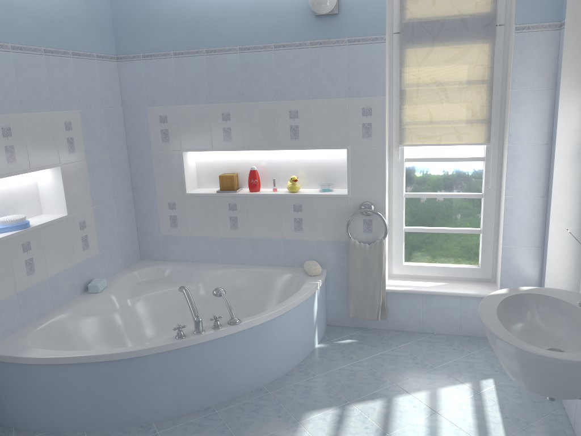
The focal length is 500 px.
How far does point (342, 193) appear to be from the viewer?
3.55 meters

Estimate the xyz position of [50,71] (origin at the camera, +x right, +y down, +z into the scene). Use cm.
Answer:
(-148, -90, 310)

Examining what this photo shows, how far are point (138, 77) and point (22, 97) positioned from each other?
1004mm

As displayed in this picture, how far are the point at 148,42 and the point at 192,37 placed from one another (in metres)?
0.35

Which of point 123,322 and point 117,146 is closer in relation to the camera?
point 123,322

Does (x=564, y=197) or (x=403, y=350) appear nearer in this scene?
(x=564, y=197)

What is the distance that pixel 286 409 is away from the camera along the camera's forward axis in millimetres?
2807

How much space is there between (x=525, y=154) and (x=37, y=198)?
10.3 feet

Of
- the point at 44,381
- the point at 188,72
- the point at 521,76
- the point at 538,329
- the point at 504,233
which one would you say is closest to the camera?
the point at 538,329

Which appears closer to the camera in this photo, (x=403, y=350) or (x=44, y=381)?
(x=44, y=381)

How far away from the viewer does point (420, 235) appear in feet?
12.0

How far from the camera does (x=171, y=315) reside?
367 centimetres

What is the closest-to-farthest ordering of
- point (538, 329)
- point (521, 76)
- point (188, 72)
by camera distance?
1. point (538, 329)
2. point (521, 76)
3. point (188, 72)

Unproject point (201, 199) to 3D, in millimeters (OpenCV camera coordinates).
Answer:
(-678, -141, 3842)

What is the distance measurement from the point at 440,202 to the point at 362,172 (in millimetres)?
614

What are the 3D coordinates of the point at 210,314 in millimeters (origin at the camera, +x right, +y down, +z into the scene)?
(-585, 706, 3695)

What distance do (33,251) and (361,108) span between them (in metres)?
2.24

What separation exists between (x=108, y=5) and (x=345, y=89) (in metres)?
1.84

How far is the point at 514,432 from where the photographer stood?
253cm

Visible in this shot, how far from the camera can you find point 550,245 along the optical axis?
124 inches

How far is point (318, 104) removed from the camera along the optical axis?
3.44m

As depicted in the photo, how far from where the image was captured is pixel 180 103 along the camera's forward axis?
3.70m

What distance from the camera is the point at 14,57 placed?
2836 mm
